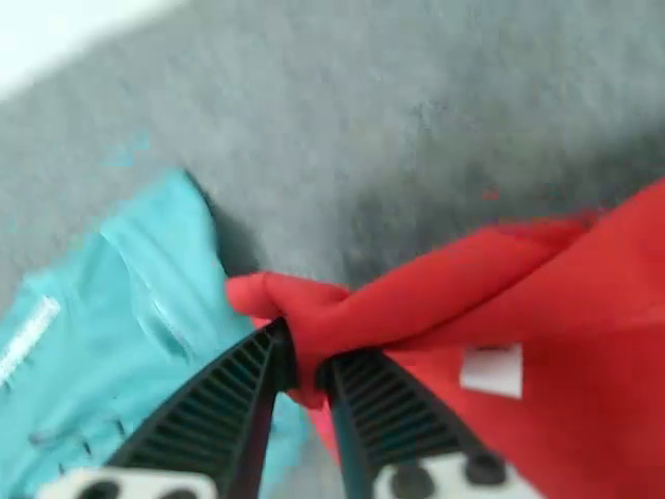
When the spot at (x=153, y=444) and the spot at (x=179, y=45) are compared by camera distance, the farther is the spot at (x=179, y=45).
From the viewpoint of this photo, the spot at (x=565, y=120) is 228 mm away.
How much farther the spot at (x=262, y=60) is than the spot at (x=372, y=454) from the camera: 203 mm.
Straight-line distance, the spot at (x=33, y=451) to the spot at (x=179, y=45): 254 mm.
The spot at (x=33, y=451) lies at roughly 249 mm from the camera.
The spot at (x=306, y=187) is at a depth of 255 mm.
